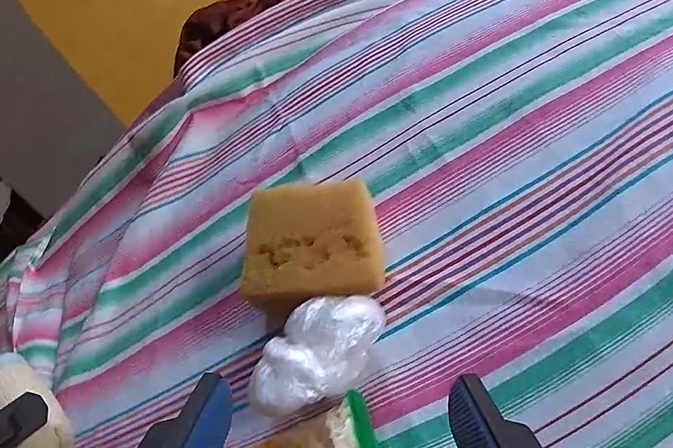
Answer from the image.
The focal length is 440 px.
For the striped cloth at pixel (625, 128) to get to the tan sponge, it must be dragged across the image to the left.
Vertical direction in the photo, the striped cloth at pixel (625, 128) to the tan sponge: down.
